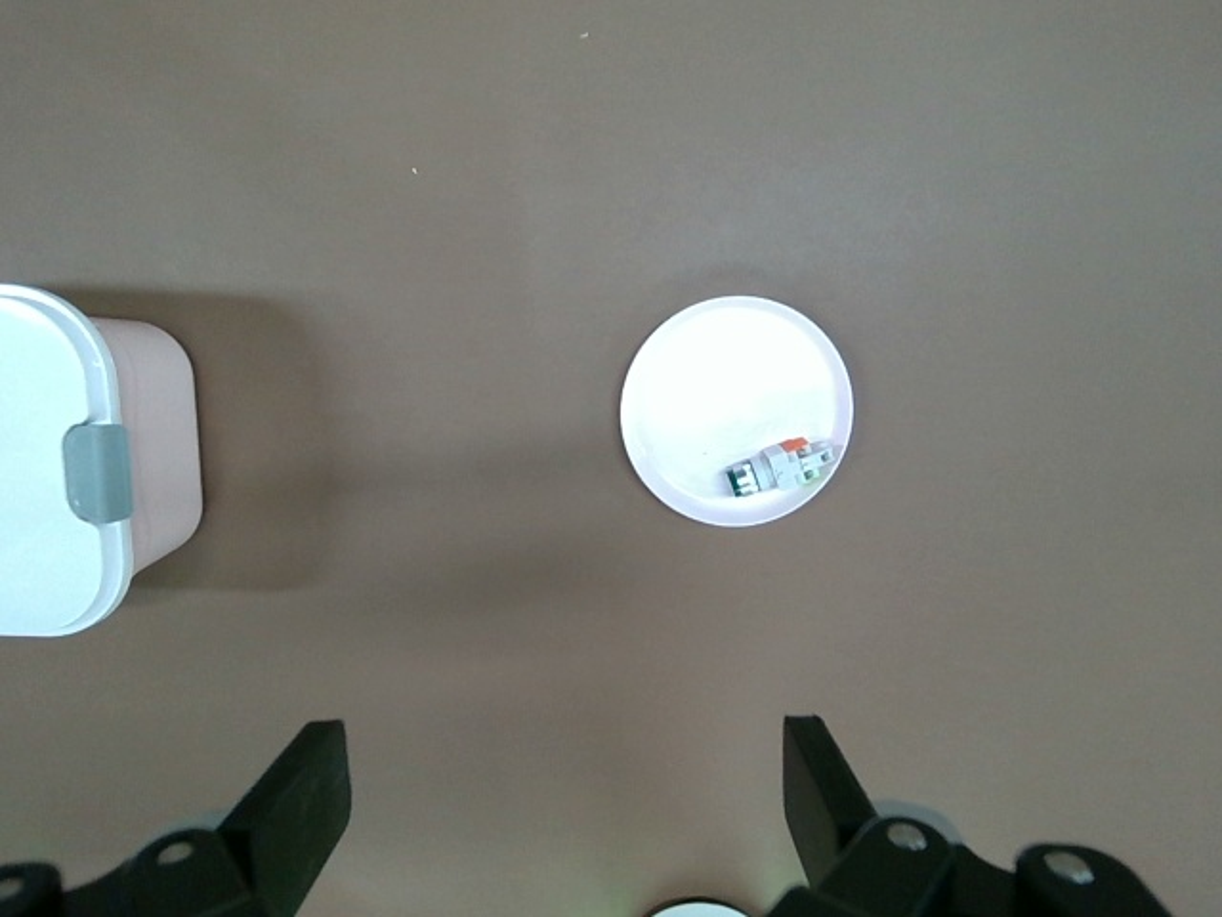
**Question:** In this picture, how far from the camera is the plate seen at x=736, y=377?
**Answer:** 0.603 metres

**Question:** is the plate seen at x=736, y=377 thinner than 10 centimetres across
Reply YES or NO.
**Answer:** NO

